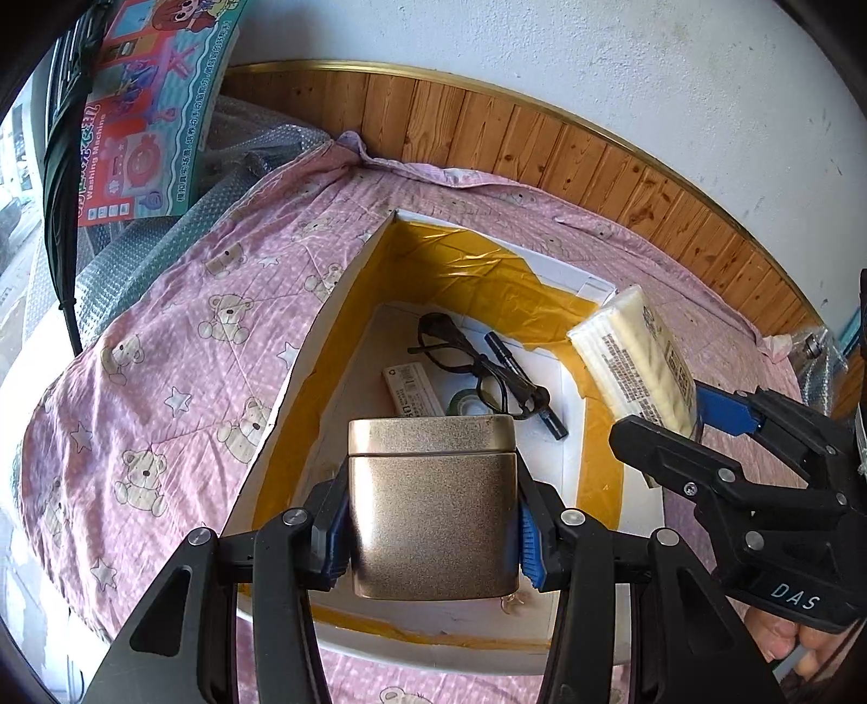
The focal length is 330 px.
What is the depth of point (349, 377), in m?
0.294
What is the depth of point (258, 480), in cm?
14.3
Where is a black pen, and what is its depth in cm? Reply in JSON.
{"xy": [503, 351], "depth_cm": 34.7}
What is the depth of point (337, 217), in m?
0.423
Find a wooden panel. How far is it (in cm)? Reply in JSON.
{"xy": [542, 147], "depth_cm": 49.7}
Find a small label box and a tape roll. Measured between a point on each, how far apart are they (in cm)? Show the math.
Small label box: at (415, 393), depth ≈ 29.1 cm
Tape roll: at (464, 404), depth ≈ 30.4 cm
Offset across the image ≈ 4.5 cm
Depth offset = 30.4 − 29.1 = 1.3 cm
Straight-line distance = √(offset across the image² + depth offset²) = √(4.5² + 1.3²) = 4.7 cm
